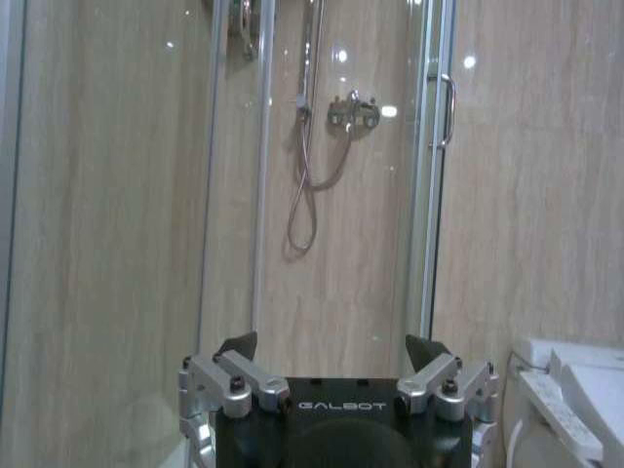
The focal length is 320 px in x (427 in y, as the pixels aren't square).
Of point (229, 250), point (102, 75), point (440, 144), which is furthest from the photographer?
point (229, 250)

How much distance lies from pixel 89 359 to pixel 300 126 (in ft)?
3.194

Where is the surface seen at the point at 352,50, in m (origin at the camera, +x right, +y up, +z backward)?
(0.150, 0.572, -1.340)

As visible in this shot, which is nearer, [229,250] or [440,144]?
[440,144]

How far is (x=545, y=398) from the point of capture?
0.919 m

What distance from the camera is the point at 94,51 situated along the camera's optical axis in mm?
596

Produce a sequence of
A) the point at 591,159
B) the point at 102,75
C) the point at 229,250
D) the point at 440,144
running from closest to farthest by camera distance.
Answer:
1. the point at 102,75
2. the point at 440,144
3. the point at 229,250
4. the point at 591,159

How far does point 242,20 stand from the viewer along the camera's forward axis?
0.581 meters

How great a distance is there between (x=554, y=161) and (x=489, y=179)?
247 millimetres

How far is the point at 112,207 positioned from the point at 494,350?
130.3 centimetres

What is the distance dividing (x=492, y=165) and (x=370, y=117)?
50.6cm

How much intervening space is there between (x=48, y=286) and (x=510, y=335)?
4.675 feet

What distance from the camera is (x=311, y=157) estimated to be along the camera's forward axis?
1.339 m

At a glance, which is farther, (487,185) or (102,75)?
(487,185)

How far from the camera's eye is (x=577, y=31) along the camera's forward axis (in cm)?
124.3

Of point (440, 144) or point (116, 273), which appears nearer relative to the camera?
point (116, 273)

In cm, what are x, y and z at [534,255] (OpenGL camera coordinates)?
(85.2, -7.2, -124.0)

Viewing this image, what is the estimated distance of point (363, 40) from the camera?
1.337 metres

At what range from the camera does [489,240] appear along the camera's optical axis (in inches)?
49.53

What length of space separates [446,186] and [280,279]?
72.4cm

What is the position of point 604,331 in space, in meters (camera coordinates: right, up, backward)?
(1.086, -0.284, -1.203)

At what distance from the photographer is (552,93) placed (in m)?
1.254

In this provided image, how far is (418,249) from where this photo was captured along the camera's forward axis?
0.922 meters
